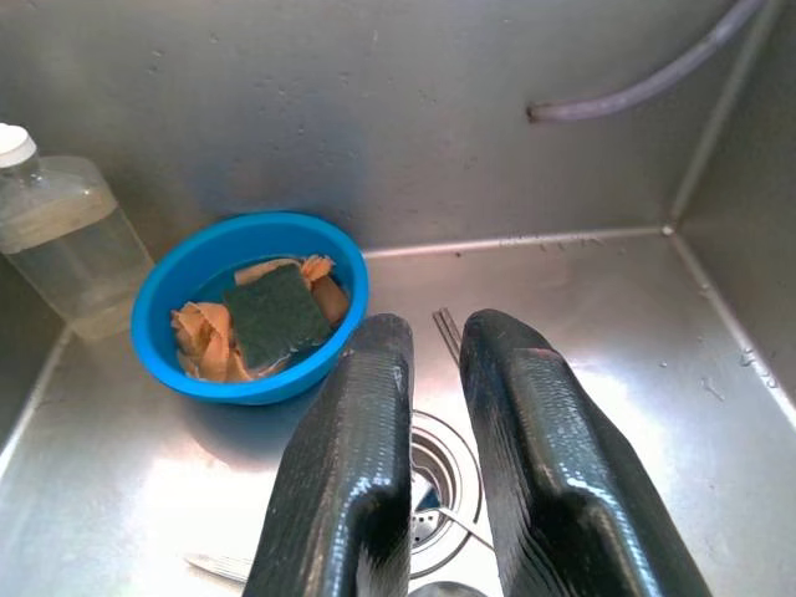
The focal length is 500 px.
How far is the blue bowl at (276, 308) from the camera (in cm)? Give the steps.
Actual span: about 16.4 cm
Edges: (133, 308), (366, 308)
Span in the image = 366 - 133 = 233 px
Distance = focal length * actual span / span in the image = 500 * 16.4 / 233 = 35.2 cm
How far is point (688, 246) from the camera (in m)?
0.416
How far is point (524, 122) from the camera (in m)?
0.352
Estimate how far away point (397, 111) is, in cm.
34.0
